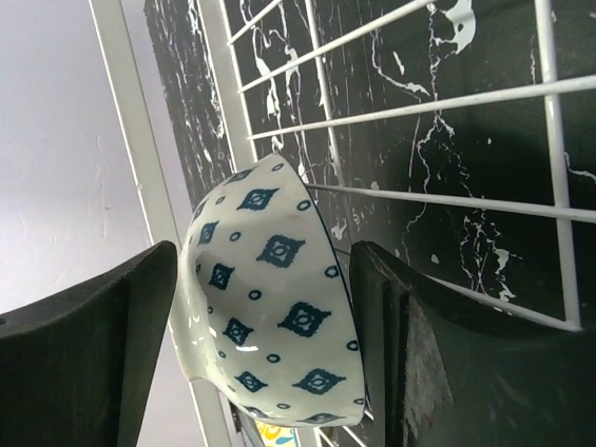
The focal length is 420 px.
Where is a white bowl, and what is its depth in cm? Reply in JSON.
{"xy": [261, 314], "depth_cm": 13.1}
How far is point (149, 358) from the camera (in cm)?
11.5
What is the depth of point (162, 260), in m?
0.129
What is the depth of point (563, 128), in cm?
12.3
